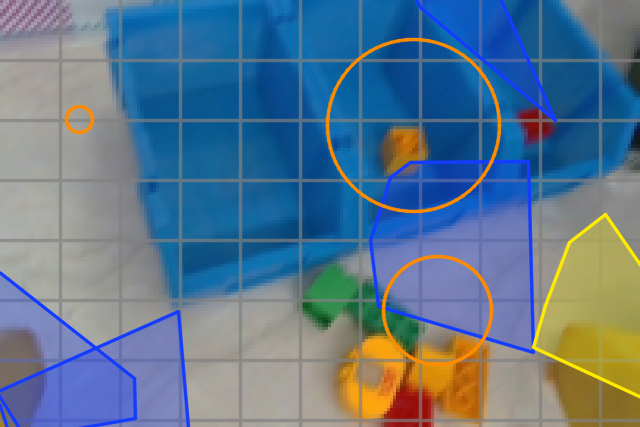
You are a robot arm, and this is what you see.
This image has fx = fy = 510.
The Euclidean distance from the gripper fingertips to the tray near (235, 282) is 33.1 centimeters.
